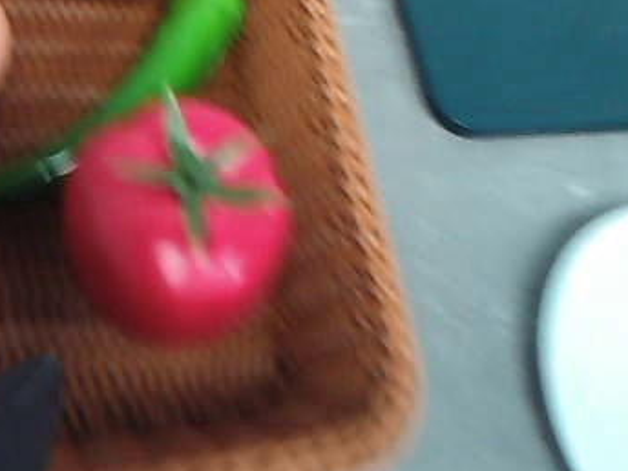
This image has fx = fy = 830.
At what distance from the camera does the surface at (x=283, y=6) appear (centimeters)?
35.5 centimeters
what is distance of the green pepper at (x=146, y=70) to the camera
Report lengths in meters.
0.335 meters
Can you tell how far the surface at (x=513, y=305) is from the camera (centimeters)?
38.8 centimeters
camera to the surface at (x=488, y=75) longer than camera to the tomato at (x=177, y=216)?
Yes
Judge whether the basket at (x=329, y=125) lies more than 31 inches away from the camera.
No
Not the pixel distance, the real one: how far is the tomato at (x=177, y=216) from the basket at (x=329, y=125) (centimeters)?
8.2 centimeters
